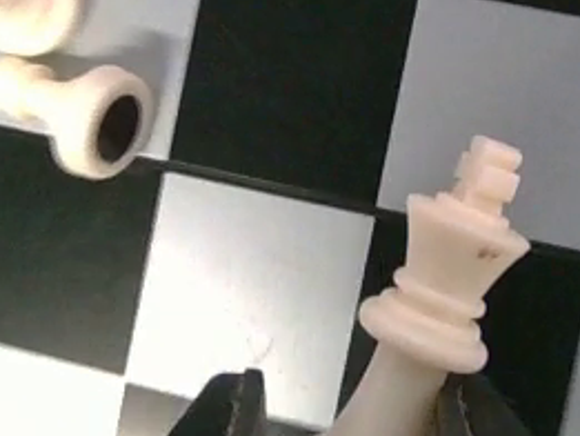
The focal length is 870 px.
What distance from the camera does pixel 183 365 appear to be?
13.2 centimetres

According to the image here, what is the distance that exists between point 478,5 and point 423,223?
4.6cm

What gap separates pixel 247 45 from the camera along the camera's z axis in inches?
4.93

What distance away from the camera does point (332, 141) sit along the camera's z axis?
0.408ft

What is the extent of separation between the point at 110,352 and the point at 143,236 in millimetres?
18

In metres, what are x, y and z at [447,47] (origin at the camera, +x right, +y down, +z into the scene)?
(0.022, -0.024, 0.120)

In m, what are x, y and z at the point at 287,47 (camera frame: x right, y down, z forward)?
(0.000, -0.025, 0.124)

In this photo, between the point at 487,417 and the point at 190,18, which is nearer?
the point at 487,417

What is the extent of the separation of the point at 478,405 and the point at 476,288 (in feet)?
0.037

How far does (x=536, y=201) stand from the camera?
12.0 centimetres

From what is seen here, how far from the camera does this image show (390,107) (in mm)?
122

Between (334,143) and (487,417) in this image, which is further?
(334,143)

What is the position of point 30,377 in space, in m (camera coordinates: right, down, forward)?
(-0.039, 0.024, 0.137)

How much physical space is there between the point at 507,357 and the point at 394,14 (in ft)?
0.167

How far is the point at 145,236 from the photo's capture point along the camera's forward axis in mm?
131

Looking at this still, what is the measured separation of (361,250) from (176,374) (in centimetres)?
3.3

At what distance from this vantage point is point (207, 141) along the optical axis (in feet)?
0.419

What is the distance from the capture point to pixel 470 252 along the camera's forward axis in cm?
8.5

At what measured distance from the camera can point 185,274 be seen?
0.429 feet
